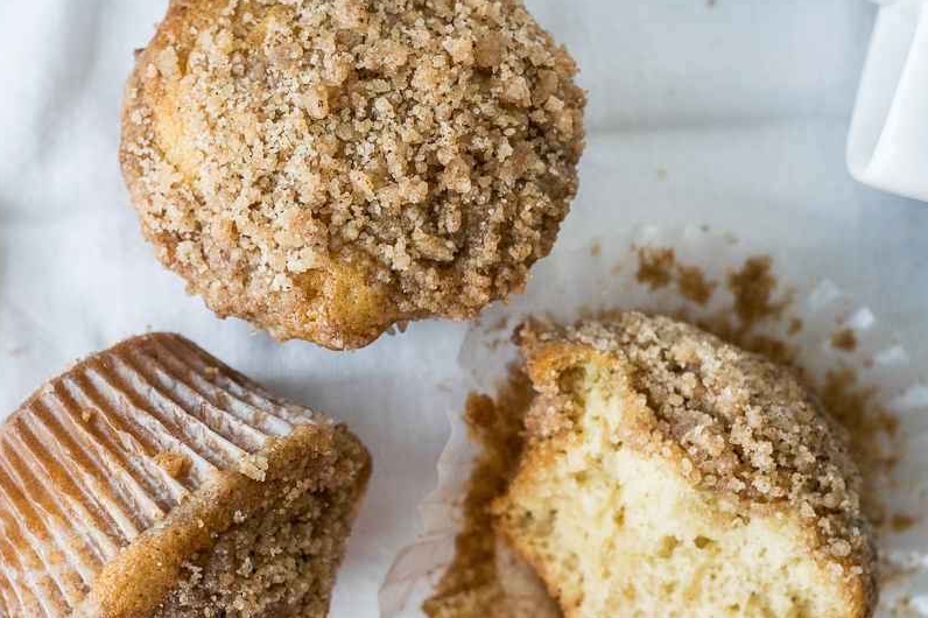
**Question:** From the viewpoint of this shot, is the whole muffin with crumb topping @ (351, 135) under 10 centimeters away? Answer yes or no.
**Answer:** No.

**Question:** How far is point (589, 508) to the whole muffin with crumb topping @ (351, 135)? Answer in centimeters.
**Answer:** About 8.4 centimeters.

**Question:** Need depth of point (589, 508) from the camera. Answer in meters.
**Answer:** About 0.259 meters.

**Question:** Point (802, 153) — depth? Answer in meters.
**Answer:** About 0.286 meters.

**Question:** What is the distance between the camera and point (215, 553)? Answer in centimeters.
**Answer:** About 23.0 centimeters.

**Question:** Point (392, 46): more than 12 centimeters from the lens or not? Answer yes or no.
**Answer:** Yes.

